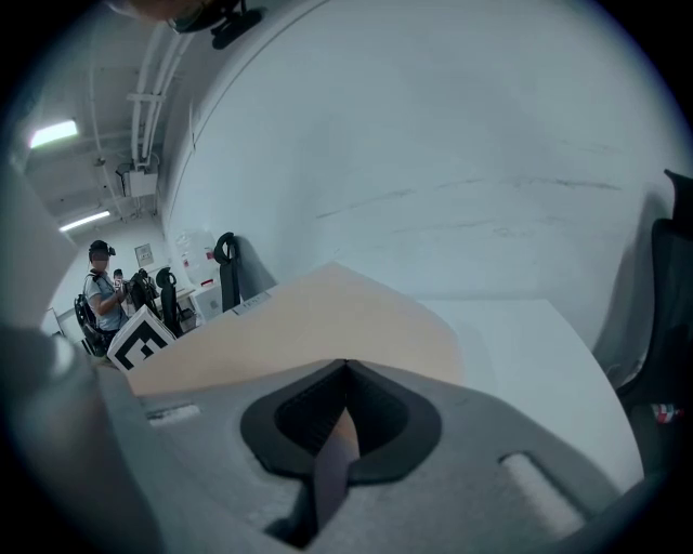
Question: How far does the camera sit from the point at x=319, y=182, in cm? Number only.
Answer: 51.9

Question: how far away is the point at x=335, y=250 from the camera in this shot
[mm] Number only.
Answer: 583

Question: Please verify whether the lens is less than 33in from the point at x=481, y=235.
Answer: Yes

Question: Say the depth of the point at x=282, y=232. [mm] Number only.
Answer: 689

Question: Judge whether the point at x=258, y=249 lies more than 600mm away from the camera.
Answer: Yes

